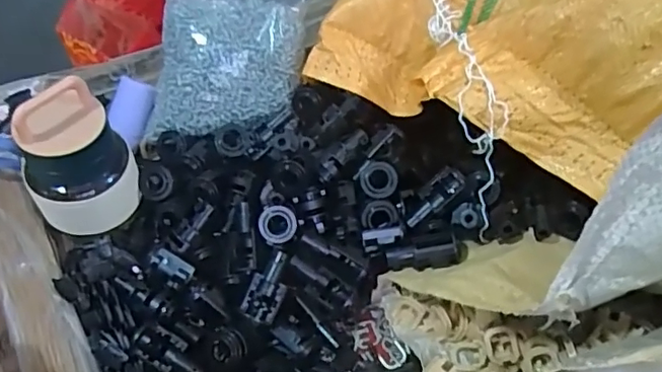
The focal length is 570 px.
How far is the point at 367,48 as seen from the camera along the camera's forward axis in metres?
0.482

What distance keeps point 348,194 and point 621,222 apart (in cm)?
19.2

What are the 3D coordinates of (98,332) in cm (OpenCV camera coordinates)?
(-16.4, 10.4, 38.7)

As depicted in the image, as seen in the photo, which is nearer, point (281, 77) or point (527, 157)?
point (527, 157)

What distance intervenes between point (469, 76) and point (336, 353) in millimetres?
219

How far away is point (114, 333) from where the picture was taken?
0.388 meters

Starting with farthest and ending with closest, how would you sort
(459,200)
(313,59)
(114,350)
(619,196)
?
1. (313,59)
2. (459,200)
3. (114,350)
4. (619,196)

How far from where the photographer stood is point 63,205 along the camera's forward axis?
40.2 cm

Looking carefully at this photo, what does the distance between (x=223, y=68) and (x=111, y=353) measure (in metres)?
0.232

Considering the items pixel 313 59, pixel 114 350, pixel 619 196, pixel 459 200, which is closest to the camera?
pixel 619 196

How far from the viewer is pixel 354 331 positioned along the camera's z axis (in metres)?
0.419

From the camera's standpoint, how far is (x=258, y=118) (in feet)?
1.562

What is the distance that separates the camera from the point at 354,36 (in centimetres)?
48.2

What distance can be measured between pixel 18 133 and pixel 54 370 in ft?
0.530

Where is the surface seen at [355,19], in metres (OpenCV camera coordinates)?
(0.019, -0.133, 0.477)

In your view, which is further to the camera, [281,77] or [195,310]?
[281,77]

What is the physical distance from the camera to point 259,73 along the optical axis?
469 millimetres

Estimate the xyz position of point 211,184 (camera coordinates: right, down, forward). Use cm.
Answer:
(-9.2, 0.0, 43.4)

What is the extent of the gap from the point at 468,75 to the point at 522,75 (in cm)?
4.1

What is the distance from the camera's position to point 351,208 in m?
0.426

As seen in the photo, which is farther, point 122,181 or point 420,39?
point 420,39

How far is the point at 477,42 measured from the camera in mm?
434

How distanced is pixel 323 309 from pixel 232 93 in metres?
0.189
